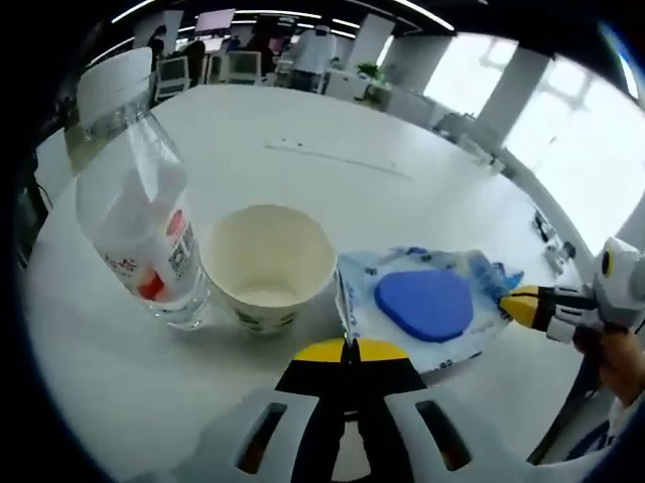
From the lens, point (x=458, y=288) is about 7.6 in away.
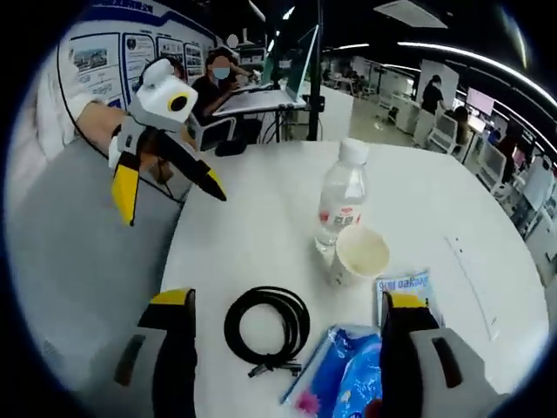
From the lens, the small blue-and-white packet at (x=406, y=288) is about 8.6 in away.
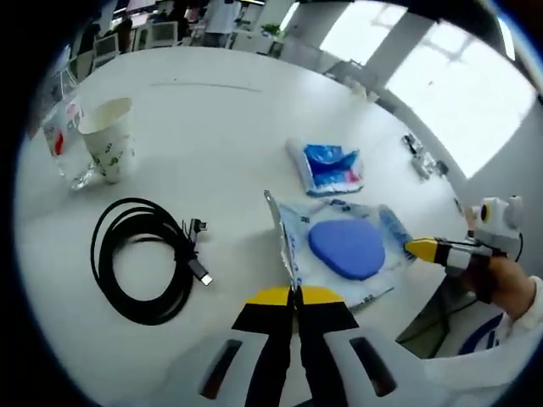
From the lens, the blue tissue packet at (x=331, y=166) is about 11.1 in away.
